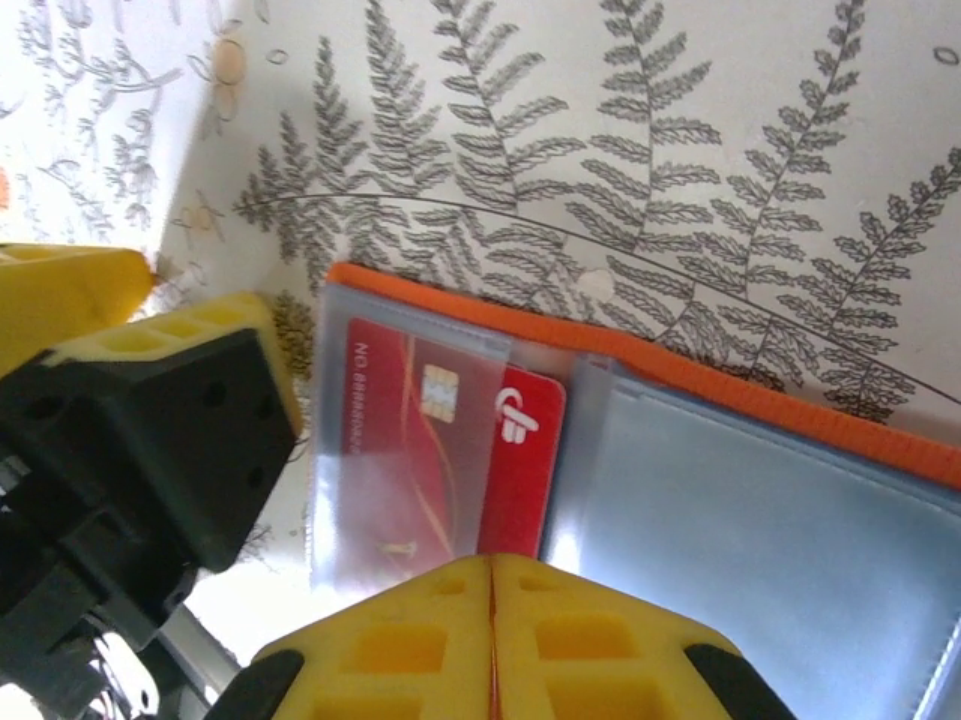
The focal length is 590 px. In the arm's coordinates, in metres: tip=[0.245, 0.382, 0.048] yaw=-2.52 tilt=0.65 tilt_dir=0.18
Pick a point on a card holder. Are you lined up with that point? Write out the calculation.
Card holder: pixel (602, 360)
Spot straight below the gripper: (572, 516)
Error right in the image ~ 0.006 m
Error up in the image ~ 0.032 m
Image right, in the arm's axes = (cos(yaw), sin(yaw)) = (cos(-2.52), sin(-2.52)) = (-0.813, -0.582)
Image up, in the arm's axes = (-sin(yaw), cos(yaw)) = (0.582, -0.813)
Move = error right * image right + error up * image up = 0.006 * (-0.813, -0.582) + 0.032 * (0.582, -0.813) = (0.014, -0.030) m
Target = tip + move = (0.245, 0.382) + (0.014, -0.030) = (0.259, 0.352) m
Length of the move = sqrt(0.014**2 + (-0.030)**2) = 0.033 m
Lined up (within 0.02 m)? 0.033 >= 0.02, so no
